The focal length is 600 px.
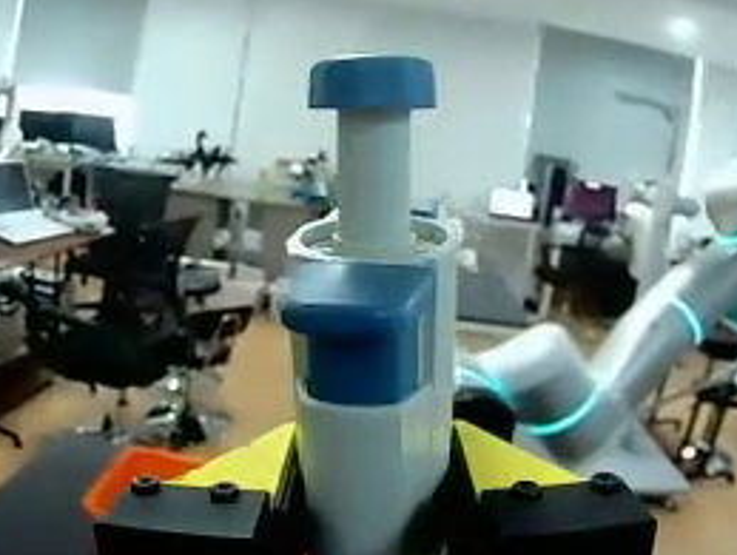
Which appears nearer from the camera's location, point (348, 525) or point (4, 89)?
point (348, 525)

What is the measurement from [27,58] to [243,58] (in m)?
2.407

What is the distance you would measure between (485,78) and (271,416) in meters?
3.648

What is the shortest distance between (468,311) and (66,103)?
5.012 metres

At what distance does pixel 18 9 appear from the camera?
520.3 centimetres

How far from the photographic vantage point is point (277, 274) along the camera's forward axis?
4102mm

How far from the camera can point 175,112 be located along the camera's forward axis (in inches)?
203.31

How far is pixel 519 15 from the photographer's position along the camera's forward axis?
15.567ft

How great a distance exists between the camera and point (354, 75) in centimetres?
7.7

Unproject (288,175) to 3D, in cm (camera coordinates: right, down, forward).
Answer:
(-56.8, -72.4, 424.7)

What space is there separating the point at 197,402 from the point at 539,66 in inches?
165.34

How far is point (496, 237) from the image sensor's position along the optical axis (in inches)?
200.70

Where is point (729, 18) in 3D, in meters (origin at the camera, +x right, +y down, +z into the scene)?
(2.581, -1.755, 3.441)

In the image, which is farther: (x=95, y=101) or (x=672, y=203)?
(x=95, y=101)

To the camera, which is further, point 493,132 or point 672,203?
point 493,132

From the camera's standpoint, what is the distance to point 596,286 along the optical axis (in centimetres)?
476.4

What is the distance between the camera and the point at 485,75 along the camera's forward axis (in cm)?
503.4

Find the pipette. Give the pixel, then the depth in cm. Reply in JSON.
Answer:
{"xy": [371, 434], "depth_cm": 8.3}
